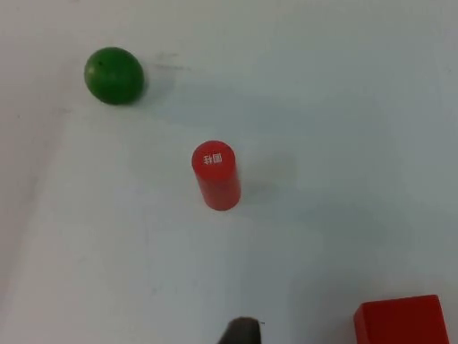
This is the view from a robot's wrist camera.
In relation to the red cylinder, is the green ball right or left in the image?
[A] right
[B] left
B
I need to know whether the red cylinder is narrow enough for fingers that open to 5 cm. Is it?
[A] No
[B] Yes
B
Compared with the green ball, is the red cylinder down or up in the picture?
[A] down
[B] up
A
Assess: is the green ball narrow enough for a finger spread of 2 cm?
[A] No
[B] Yes
A
